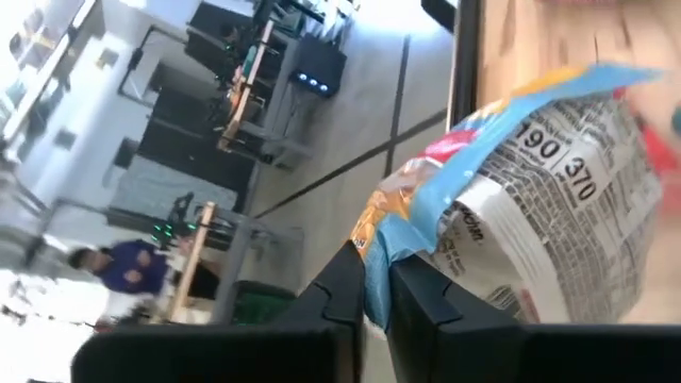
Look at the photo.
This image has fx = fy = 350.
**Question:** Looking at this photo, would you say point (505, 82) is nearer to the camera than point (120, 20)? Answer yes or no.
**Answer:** Yes.

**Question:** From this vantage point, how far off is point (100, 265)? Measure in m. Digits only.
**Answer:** 2.8

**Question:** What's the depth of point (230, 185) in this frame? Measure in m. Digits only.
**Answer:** 4.1

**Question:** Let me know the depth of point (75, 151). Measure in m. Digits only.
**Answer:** 3.5

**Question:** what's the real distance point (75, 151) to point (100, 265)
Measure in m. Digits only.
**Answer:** 1.5

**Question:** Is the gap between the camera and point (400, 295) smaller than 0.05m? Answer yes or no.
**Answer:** No.

